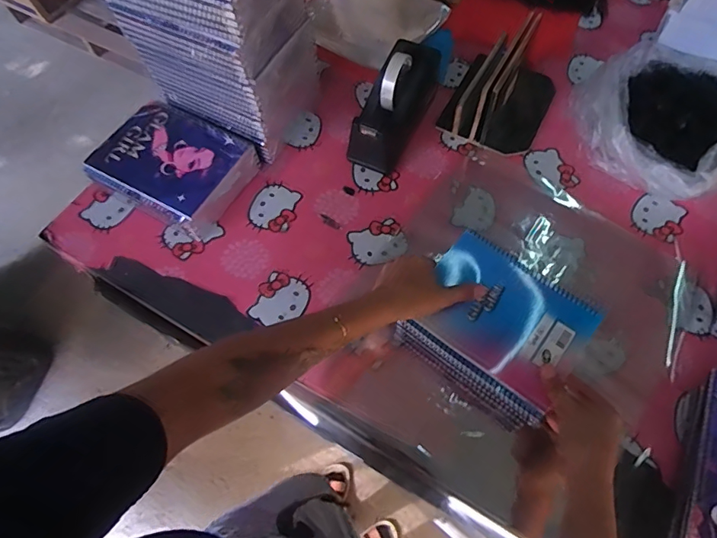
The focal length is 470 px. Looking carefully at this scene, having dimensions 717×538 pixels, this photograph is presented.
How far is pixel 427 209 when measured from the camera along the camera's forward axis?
0.70 m

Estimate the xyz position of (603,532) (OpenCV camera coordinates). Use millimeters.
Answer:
(212, 226, 404)

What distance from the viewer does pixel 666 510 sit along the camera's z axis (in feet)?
1.71

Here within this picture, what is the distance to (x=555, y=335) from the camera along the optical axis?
546mm

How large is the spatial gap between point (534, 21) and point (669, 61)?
0.24 metres

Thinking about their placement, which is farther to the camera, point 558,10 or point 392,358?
point 558,10

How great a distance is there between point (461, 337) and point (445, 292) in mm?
57

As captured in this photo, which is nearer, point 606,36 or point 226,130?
point 226,130

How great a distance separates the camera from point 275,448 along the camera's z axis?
55.90 inches

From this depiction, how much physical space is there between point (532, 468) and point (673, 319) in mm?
267

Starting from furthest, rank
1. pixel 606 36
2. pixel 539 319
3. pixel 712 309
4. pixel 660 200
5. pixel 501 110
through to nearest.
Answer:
pixel 606 36, pixel 501 110, pixel 660 200, pixel 712 309, pixel 539 319

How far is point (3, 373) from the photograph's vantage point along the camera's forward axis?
136.2 cm

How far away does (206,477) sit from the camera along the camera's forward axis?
1383 millimetres

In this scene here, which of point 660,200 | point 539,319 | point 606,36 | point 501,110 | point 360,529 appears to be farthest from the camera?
point 360,529

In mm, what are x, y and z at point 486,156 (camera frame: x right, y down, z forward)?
(211, -185, 748)

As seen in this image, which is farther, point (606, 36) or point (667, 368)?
point (606, 36)

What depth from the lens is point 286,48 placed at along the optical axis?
64.4 cm

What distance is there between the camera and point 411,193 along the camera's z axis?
71.4cm

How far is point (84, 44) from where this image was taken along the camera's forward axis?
2.23 metres

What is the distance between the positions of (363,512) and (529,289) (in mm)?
1035

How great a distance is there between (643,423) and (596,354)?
0.304 feet

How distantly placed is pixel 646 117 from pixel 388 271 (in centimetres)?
45.6

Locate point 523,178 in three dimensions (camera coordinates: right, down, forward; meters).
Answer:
(0.264, -0.145, 0.728)
